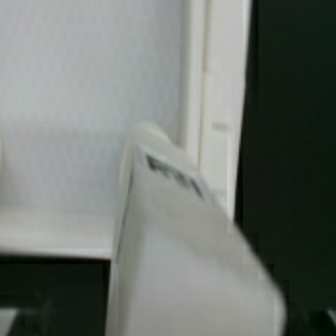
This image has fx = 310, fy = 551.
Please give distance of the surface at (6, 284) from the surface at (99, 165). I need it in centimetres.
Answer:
7.3 centimetres.
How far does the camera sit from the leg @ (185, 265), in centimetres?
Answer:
6.4 centimetres.
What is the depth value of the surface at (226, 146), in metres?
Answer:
0.168 metres.
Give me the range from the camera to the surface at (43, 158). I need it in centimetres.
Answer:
18.2 centimetres.
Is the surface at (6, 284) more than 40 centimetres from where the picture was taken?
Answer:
No.
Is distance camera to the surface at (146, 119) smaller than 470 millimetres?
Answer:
Yes.
